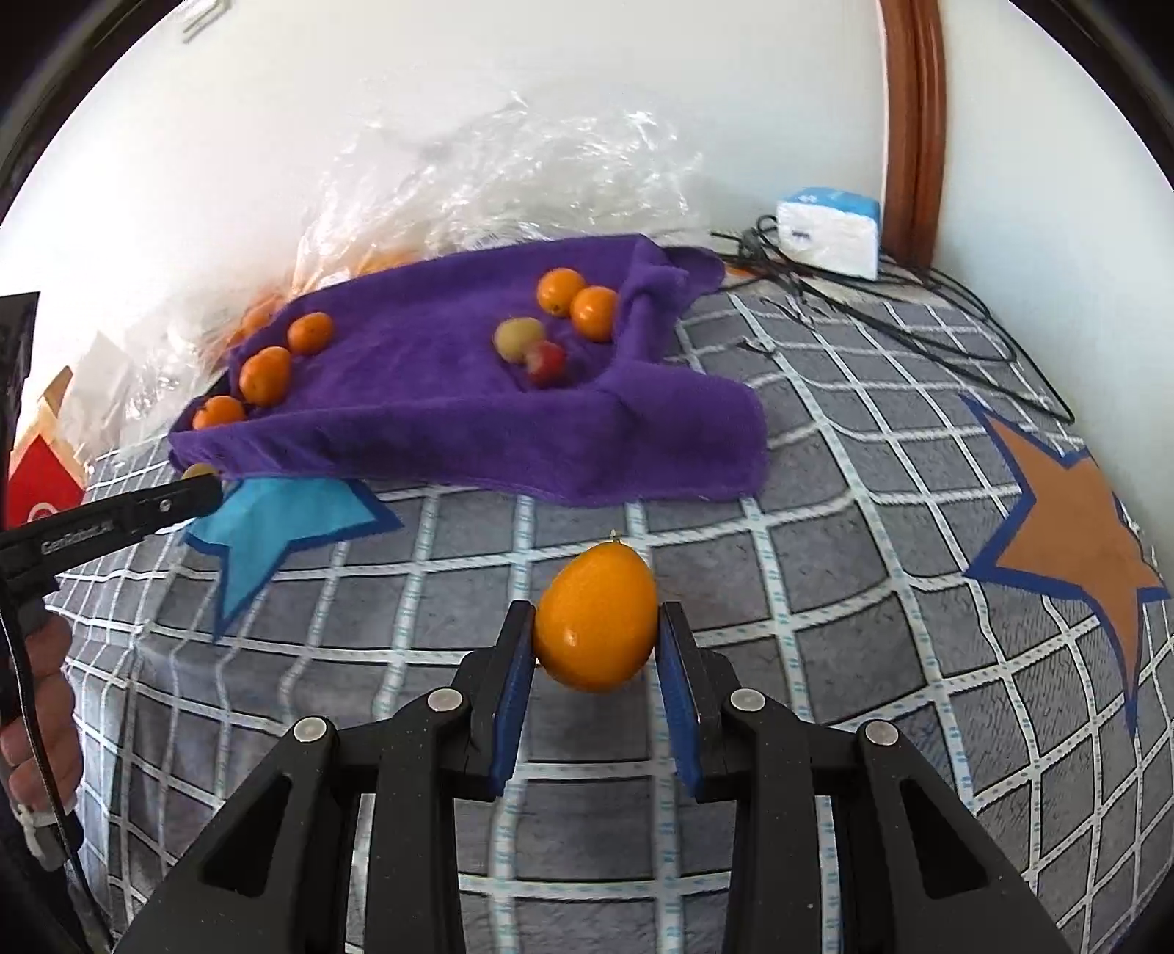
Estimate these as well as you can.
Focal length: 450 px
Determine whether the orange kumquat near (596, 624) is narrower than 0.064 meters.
Yep.
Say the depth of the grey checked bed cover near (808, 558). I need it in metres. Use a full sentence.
From the viewpoint of this photo, the grey checked bed cover near (808, 558) is 0.140 meters away.
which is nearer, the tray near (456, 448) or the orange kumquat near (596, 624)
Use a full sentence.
Of the tray near (456, 448) and the orange kumquat near (596, 624), the shallower in depth is the orange kumquat.
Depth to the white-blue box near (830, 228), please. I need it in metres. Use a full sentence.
Judging by eye, the white-blue box near (830, 228) is 0.282 meters from the camera.
